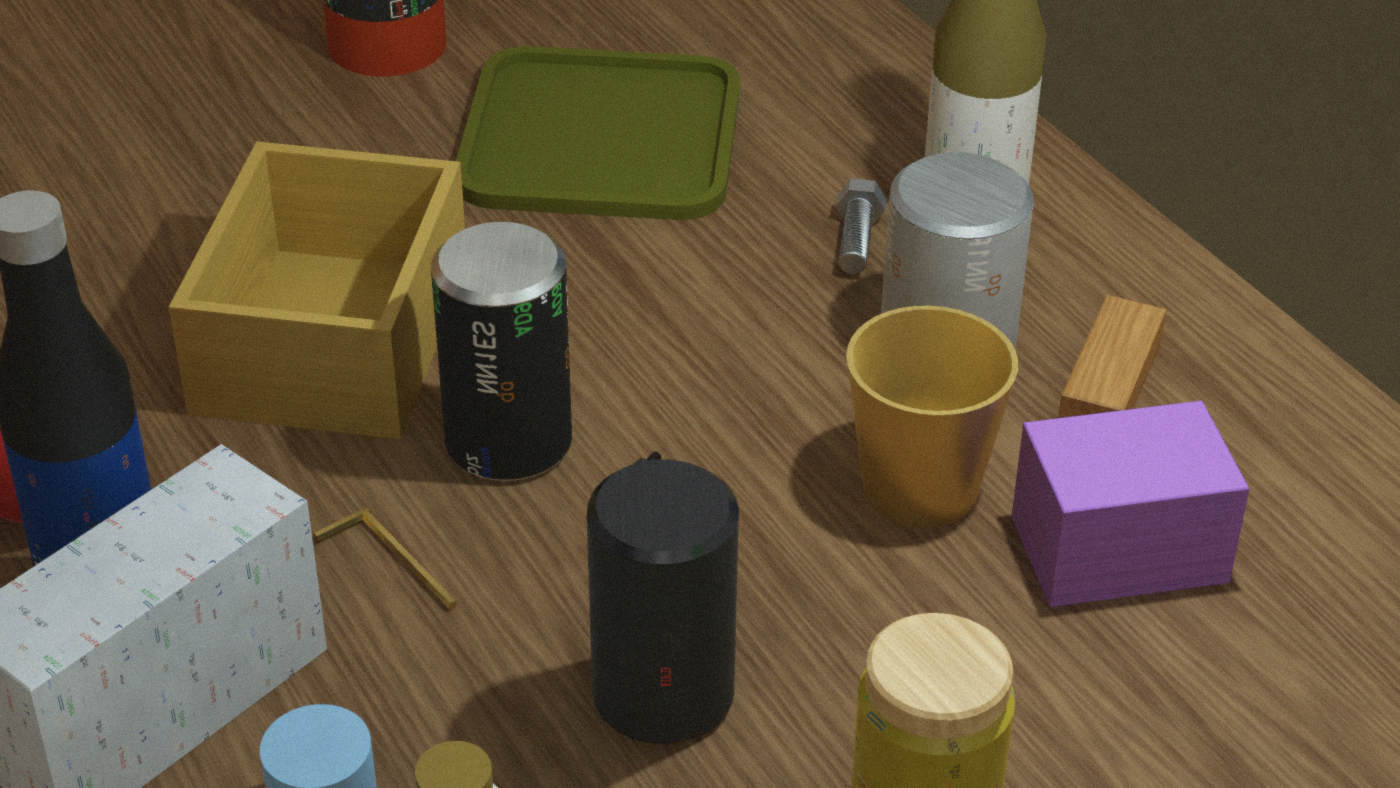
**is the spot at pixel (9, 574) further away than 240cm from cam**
no

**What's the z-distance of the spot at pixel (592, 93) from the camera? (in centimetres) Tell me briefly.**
That's 149.8cm.

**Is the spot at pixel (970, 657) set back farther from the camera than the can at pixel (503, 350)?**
no

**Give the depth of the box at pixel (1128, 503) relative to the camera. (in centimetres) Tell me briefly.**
The box at pixel (1128, 503) sits about 112.8cm away.

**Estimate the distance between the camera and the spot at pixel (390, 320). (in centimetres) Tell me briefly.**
Roughly 121.3cm from the viewpoint.

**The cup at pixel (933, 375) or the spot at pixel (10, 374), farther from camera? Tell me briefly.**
It's the cup at pixel (933, 375).

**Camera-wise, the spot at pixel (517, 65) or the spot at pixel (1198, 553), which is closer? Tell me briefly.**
Should be the spot at pixel (1198, 553).

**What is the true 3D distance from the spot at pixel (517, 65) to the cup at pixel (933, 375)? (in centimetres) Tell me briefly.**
It comes to 42.9cm.

